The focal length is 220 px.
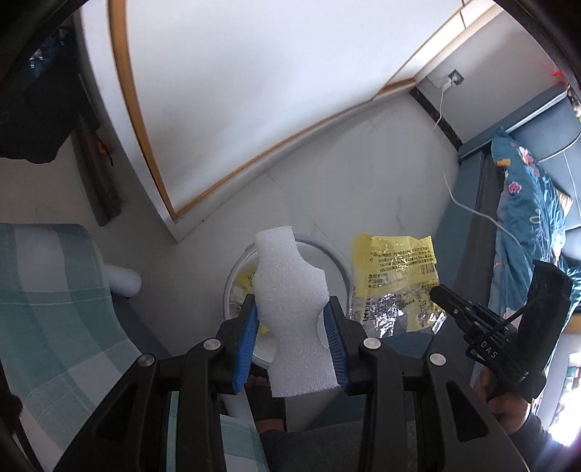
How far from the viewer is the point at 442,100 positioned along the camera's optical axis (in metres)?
0.921

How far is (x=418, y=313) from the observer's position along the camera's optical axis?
186mm

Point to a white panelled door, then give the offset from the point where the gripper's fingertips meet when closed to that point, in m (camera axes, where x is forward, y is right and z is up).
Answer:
(254, 90), offset (0.099, -0.045, 0.233)

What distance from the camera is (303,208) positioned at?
0.601 metres

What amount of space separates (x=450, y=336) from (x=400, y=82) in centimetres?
113.0

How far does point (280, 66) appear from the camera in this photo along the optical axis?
0.212 m

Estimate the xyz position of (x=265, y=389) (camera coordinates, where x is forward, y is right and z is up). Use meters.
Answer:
(0.417, -0.052, -0.309)

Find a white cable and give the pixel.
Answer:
[472, 210]

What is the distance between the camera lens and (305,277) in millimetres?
113

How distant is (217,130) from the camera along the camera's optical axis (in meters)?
0.256

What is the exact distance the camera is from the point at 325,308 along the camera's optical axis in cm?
10.7

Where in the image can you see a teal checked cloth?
(47, 290)

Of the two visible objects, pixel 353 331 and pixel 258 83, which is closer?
pixel 353 331

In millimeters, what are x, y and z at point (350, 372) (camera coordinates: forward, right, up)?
(66, 21, -43)

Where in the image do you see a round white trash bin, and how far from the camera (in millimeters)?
[339,260], 335 millimeters

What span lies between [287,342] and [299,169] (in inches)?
23.36

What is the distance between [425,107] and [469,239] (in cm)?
108.3

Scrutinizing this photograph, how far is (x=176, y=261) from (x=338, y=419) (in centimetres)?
53.6

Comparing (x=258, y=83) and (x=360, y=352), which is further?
(x=258, y=83)

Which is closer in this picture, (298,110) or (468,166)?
(298,110)

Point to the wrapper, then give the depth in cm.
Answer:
[395,268], 18.7 cm

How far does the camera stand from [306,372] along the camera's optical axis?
0.098 metres
